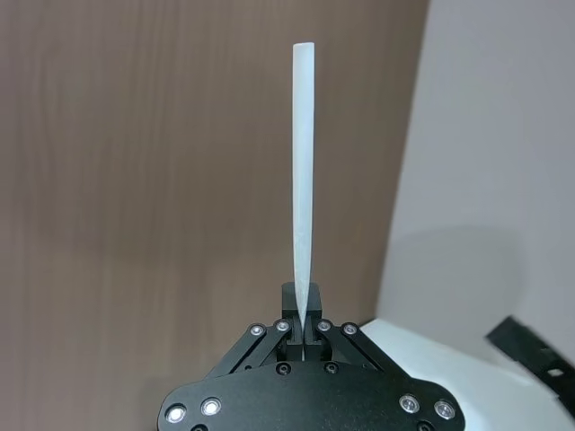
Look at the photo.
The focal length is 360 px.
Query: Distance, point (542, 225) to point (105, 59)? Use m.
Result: About 0.688 meters.
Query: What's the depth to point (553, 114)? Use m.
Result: About 0.589 meters from the camera.
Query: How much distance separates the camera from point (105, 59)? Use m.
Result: Roughly 0.279 meters.
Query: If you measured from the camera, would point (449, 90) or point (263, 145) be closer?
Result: Going with point (263, 145).
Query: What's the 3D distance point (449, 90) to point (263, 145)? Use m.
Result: 0.474 meters or so.
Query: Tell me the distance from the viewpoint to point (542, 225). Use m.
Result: Somewhere near 0.610 meters.
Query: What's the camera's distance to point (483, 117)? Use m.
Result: Approximately 0.665 meters.
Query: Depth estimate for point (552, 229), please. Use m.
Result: It's about 0.600 meters away.
